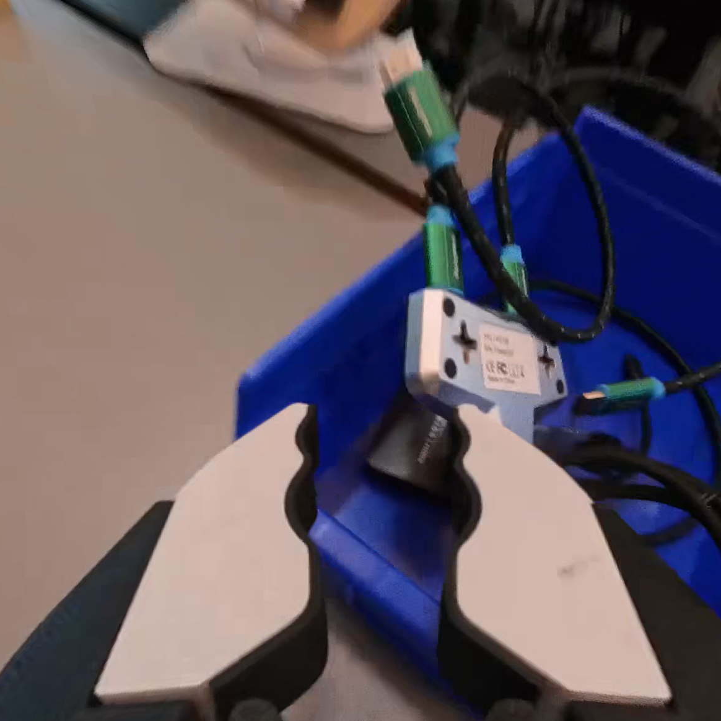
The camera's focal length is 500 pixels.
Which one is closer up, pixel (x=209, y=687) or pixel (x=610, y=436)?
pixel (x=209, y=687)
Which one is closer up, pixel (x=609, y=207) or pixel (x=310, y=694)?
pixel (x=310, y=694)
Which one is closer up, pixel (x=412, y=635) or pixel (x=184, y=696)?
pixel (x=184, y=696)
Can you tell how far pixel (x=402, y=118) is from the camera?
0.197 m
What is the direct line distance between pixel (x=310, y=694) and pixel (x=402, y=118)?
0.231 m
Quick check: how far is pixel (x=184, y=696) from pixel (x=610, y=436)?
0.272 m
